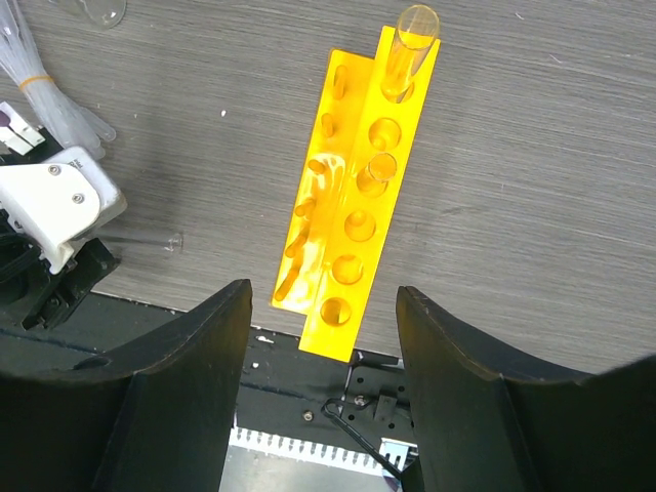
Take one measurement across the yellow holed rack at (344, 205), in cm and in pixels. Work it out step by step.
Real span ≈ 22.6 cm
Opposite edges: (306, 351), (391, 27)
Span in pixels = √((391 − 306)² + (351 − 27)²) = 335 px
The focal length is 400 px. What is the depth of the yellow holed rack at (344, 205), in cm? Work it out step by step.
Distance = focal length × real span / span in pixels = 400 × 22.6 / 335 = 27.0 cm
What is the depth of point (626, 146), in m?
0.347
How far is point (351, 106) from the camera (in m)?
0.331
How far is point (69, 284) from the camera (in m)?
0.277
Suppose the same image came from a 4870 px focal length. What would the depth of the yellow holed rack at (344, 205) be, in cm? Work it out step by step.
Distance = focal length × real span / span in pixels = 4870 × 22.6 / 335 = 328.5 cm
